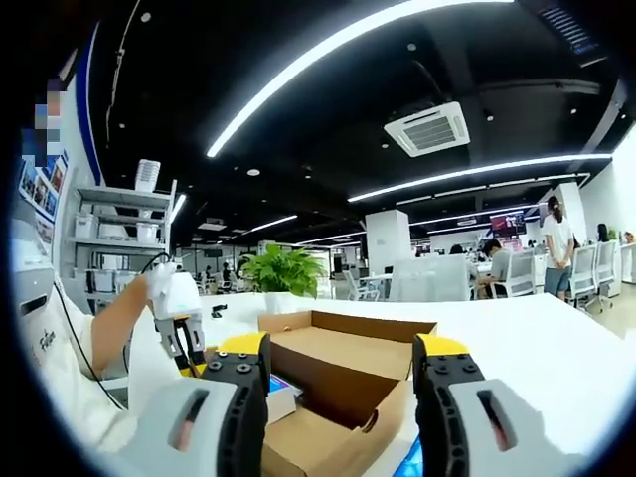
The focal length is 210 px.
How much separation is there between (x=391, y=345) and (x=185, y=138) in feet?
10.65

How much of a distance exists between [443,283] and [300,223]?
4.42 meters

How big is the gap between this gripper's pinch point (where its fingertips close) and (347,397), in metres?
0.18

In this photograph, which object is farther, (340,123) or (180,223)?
(180,223)

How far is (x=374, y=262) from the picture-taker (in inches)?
211.22

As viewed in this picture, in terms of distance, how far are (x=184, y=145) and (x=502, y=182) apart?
5.96 meters

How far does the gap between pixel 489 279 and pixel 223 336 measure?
9.208ft

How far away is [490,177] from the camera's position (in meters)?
3.34

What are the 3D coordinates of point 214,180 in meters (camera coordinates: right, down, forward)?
(-2.250, -1.169, 3.365)

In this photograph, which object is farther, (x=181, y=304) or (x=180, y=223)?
(x=180, y=223)

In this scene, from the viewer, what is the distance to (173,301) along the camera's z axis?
202 mm

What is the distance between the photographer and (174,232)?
4329 mm

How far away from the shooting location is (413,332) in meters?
0.33

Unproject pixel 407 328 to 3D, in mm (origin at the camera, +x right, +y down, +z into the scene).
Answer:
(135, 157, 342)

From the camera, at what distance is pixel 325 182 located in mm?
3923

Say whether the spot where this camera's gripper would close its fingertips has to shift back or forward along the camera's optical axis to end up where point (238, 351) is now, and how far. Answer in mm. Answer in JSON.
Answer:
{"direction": "back", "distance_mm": 47}

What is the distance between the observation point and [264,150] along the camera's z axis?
2811mm

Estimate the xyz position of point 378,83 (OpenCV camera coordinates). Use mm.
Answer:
(465, -1660, 1700)

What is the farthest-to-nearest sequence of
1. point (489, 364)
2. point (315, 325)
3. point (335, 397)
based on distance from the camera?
point (315, 325)
point (489, 364)
point (335, 397)

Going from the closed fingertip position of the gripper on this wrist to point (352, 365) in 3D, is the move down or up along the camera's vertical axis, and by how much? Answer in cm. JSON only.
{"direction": "down", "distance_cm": 10.7}

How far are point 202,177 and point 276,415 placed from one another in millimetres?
4038

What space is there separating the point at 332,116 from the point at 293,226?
3.35m

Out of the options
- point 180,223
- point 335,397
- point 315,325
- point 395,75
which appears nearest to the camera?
point 335,397

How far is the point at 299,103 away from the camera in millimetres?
1989

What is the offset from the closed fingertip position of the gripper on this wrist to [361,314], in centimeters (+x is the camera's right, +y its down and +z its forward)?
(11.3, 26.9, 77.3)

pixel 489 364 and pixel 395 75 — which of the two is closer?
pixel 489 364

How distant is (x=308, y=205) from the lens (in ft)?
14.81
